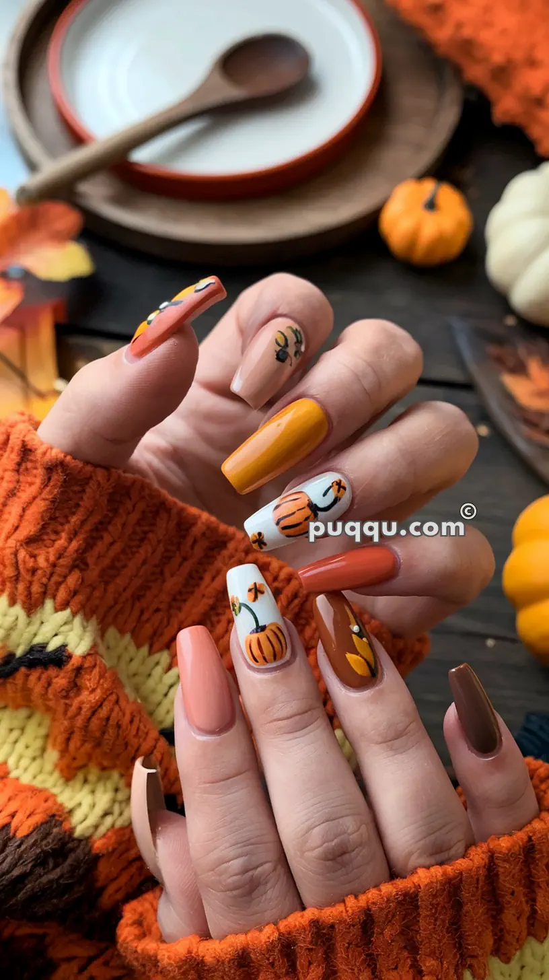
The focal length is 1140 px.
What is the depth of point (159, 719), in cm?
25.2
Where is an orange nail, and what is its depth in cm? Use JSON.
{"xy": [276, 446], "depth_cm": 22.9}
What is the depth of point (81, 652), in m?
0.232
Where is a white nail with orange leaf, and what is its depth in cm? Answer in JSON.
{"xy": [299, 511], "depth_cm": 22.7}
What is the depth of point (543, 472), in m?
0.328
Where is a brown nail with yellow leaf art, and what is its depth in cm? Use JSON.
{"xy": [345, 641], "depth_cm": 22.8}
